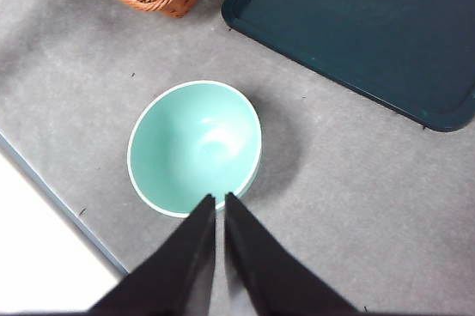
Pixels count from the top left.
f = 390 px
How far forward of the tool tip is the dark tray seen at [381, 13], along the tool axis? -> 27.6 cm
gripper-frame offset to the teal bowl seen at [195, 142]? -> 2.3 cm left, 9.2 cm down and 24.0 cm forward
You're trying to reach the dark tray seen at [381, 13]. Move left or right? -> Right
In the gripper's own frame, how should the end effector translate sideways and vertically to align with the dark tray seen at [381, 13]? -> 15.6 cm right and 2.7 cm up
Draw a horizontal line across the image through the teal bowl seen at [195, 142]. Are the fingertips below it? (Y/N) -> Y
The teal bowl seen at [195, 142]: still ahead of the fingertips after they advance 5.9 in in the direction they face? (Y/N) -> Y
